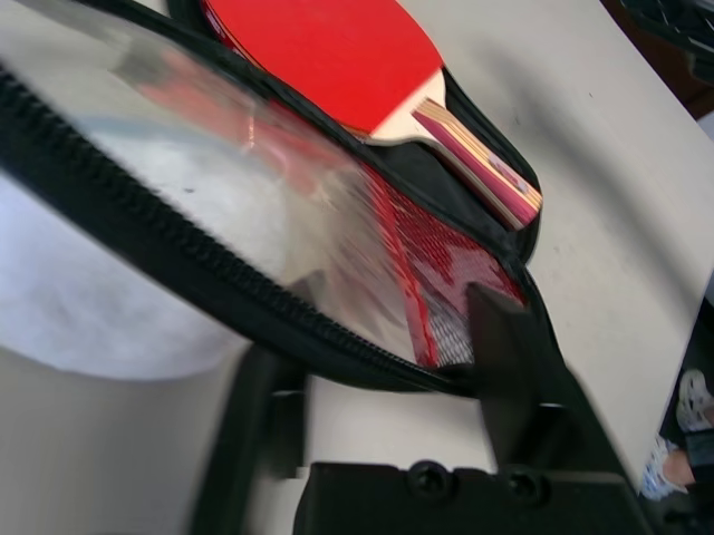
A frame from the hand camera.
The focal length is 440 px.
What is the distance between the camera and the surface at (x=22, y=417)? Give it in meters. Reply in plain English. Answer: Approximately 0.136 m.
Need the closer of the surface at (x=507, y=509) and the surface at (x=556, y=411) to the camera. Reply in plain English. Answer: It's the surface at (x=507, y=509).
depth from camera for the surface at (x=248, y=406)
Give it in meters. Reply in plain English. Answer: 0.081 m, roughly.
